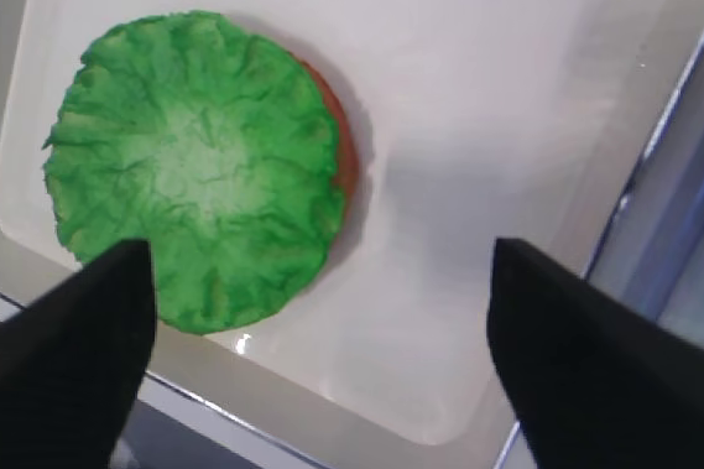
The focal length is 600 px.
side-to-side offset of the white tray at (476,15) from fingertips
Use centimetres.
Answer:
5.3 centimetres right
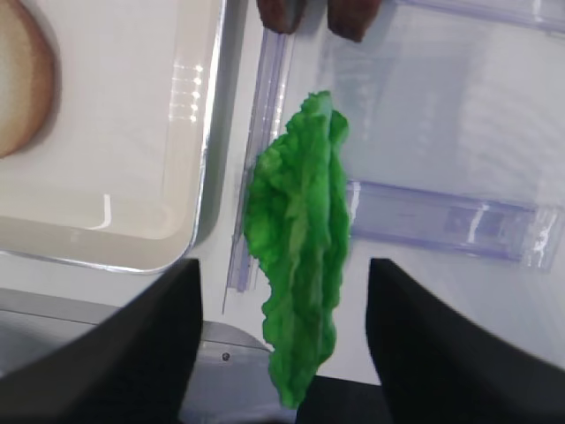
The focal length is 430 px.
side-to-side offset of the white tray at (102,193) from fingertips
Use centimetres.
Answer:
10.2 centimetres left
